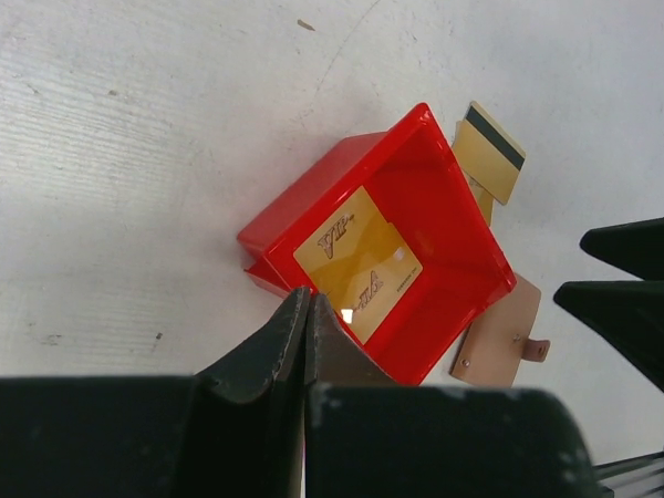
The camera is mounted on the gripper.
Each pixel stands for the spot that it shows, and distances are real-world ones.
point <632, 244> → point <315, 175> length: 7.4 in
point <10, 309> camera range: 8.2 in
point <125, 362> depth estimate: 9.4 in
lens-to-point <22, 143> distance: 8.0 in
